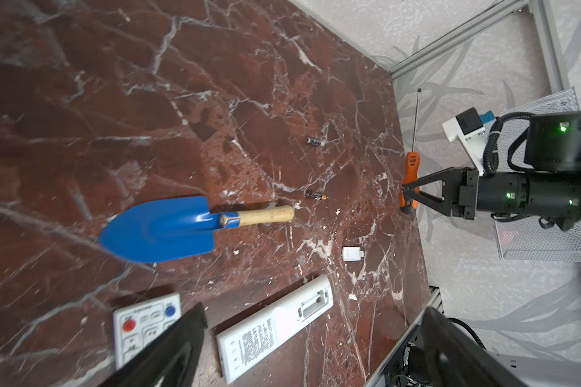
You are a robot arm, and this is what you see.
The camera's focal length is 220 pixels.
Question: My fingers vs the screwdriver @ (412, 159): how far apart, left to right?
[1] left: 17.8 centimeters [2] right: 17.8 centimeters
Answer: 2

Question: Which way, and how far, should the hand shift sideways to be centered on the small white remote control @ (140, 321)?
[1] right: 15.1 centimeters [2] left: 15.1 centimeters
Answer: 2

Question: Say the depth of the small white remote control @ (140, 321).
[1] 32.5 centimeters [2] 19.5 centimeters
Answer: 2

Question: At what distance from the camera does the screwdriver @ (412, 159) appear?
[1] 53.7 centimeters [2] 38.1 centimeters [3] 75.8 centimeters [4] 27.0 centimeters
Answer: 2

